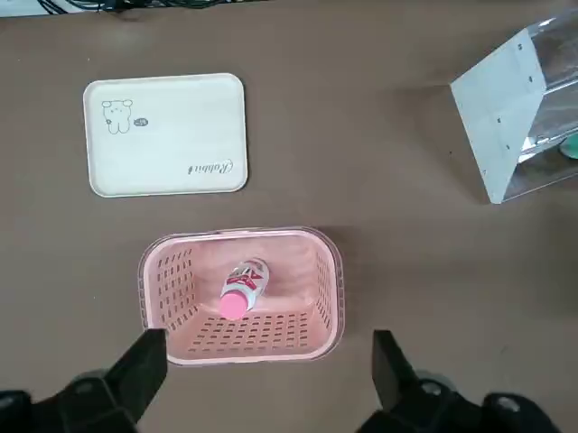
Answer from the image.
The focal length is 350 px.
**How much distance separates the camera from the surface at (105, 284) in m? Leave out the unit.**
0.690

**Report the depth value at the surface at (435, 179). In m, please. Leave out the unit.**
0.660

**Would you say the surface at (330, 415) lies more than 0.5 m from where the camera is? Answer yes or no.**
yes

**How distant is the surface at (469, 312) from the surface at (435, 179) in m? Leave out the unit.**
0.265

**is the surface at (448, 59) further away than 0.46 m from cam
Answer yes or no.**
yes

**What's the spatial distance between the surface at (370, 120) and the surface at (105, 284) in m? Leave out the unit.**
0.607

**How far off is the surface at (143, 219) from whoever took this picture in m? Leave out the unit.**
0.681

